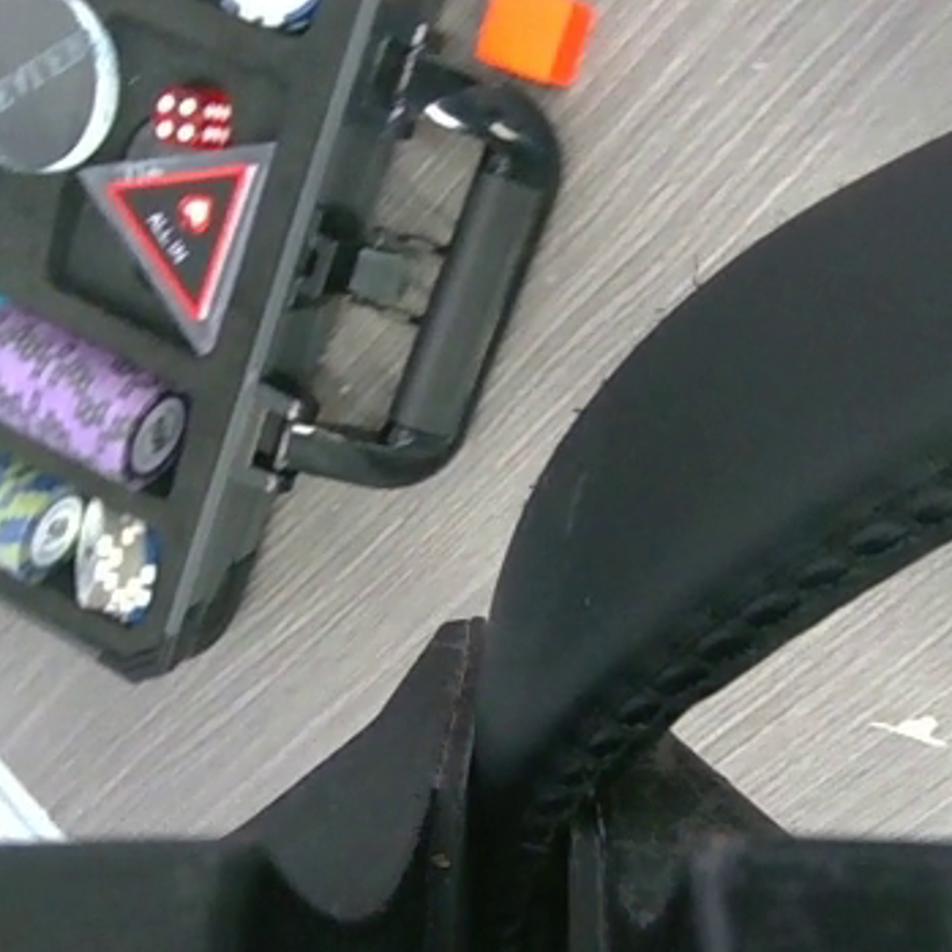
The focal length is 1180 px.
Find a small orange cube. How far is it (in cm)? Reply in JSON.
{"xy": [536, 17], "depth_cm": 35.3}
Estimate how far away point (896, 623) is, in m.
0.384
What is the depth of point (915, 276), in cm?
7.6
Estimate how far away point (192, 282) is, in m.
0.378
